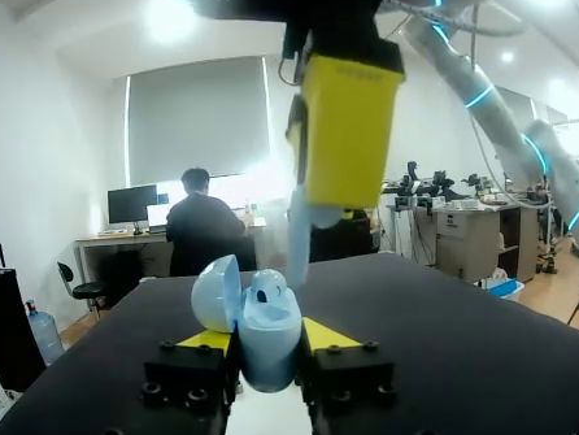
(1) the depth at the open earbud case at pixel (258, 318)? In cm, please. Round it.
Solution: 10 cm
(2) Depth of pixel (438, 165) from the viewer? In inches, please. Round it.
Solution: 113 in
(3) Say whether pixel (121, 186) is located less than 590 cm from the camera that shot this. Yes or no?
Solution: Yes
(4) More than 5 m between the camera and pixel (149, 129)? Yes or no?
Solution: No
